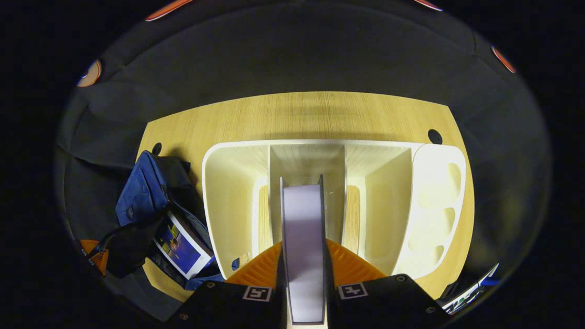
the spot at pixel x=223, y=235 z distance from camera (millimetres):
221
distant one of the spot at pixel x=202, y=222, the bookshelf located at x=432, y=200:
spot at pixel x=202, y=222
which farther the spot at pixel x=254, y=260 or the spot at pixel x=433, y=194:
spot at pixel x=433, y=194
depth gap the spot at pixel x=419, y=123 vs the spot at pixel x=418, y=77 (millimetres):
113
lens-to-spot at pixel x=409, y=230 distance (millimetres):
151
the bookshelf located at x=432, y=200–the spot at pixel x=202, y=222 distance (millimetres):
414
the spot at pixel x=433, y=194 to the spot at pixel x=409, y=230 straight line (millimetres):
65
